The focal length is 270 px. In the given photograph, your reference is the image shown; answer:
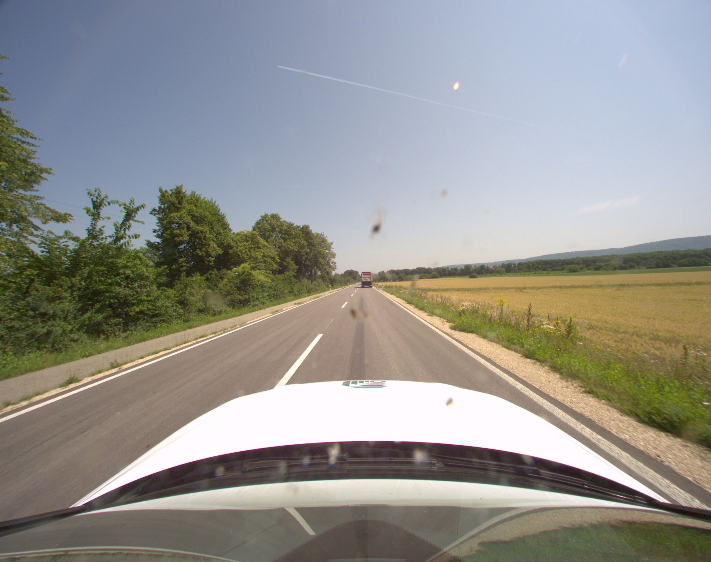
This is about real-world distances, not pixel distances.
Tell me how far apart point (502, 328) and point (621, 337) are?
3.73 m

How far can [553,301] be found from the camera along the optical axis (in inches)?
727

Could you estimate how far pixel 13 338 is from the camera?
24.6 ft

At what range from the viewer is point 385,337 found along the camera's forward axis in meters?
7.14

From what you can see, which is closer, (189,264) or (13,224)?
(13,224)

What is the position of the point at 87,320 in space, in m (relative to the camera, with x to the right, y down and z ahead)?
(-9.16, 1.35, 8.91)

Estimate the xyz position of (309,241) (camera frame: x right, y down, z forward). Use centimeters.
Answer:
(-1004, -744, 5274)

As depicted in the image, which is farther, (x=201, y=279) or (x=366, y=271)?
(x=366, y=271)

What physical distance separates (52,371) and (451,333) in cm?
1005

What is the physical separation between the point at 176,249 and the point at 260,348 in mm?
22241

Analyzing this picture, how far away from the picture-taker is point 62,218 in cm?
887

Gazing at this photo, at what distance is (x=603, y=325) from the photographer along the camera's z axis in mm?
9385

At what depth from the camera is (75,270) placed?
9.29 meters

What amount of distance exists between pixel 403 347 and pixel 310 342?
2372mm

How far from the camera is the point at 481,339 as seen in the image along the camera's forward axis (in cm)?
718

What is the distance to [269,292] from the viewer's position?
85.5ft

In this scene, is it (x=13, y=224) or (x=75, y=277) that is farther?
(x=75, y=277)

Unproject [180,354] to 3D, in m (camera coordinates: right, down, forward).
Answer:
(-4.25, 1.74, 6.29)

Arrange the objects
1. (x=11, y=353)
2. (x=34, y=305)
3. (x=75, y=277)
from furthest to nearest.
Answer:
(x=75, y=277) > (x=34, y=305) > (x=11, y=353)

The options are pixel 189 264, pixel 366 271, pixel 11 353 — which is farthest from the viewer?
pixel 366 271

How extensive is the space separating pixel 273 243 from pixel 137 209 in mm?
28903

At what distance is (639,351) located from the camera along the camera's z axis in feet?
18.3

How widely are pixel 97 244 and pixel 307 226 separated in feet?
151
